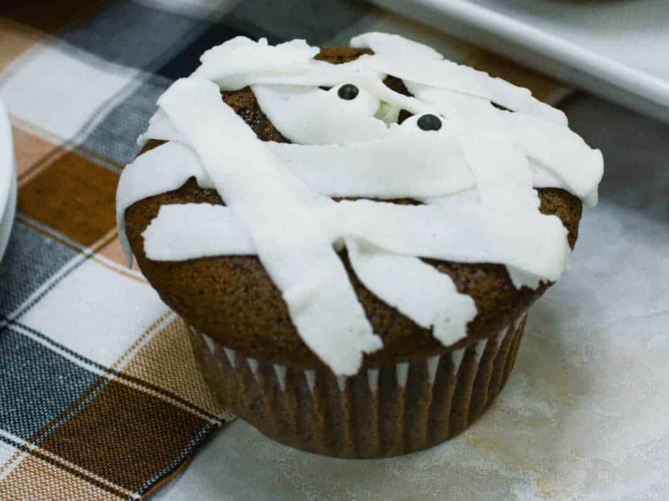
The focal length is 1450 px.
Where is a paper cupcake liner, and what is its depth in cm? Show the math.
Position in the image: (363, 395)
Edges: (218, 400), (501, 389)
Size in pixels = √((501 - 218)² + (400 - 389)²) = 283 px
Actual size ≈ 4.9 cm
Depth = focal length · actual size / size in pixels = 1450 · 4.9 / 283 = 25.1 cm
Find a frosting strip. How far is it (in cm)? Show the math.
Position in the image: (275, 225)
Edges: (182, 80), (361, 360)
Size in pixels = √((361 - 182)² + (360 - 80)²) = 332 px
Actual size ≈ 5.2 cm
Depth = focal length · actual size / size in pixels = 1450 · 5.2 / 332 = 22.7 cm
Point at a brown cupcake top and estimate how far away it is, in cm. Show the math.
Position in the image: (260, 303)
Edges: (136, 258), (543, 288)
Size in pixels = √((543 - 136)² + (288 - 258)²) = 408 px
Actual size ≈ 6.5 cm
Depth = focal length · actual size / size in pixels = 1450 · 6.5 / 408 = 23.1 cm
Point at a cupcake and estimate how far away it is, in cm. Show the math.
Position in the image: (354, 236)
Edges: (120, 198), (565, 266)
Size in pixels = √((565 - 120)² + (266 - 198)²) = 450 px
Actual size ≈ 7.4 cm
Depth = focal length · actual size / size in pixels = 1450 · 7.4 / 450 = 23.8 cm
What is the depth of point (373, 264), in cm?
22.6
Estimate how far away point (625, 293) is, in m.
0.28
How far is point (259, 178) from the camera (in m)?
0.23
